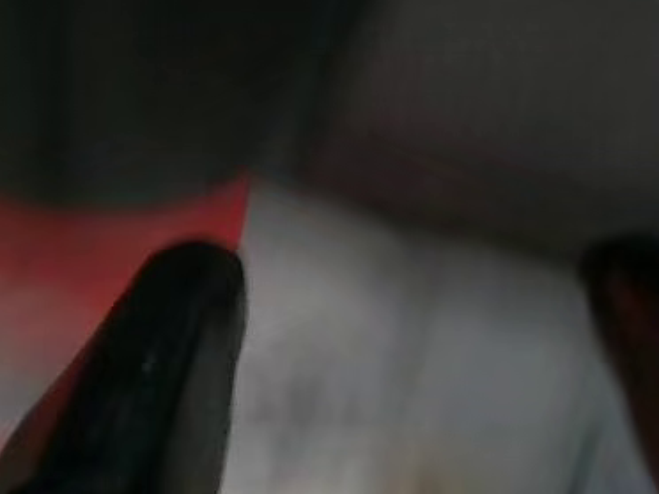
Input: How far away from the viewer does the spot at (420,255) sit?
Output: 90.2 cm
Input: What's the distance from my viewpoint to the spot at (16,439)?
Output: 6.6 cm
Input: Say the depth of the spot at (656,245).
Output: 9.3 cm
Input: What's the camera depth reading for the spot at (332,209)?
Output: 78.7 cm
Input: Say how far the spot at (420,255) is from the spot at (656,245).
Output: 81.2 cm
Input: Is the spot at (544,466) in excess of 40 cm from the lens? Answer yes or no.
Output: Yes
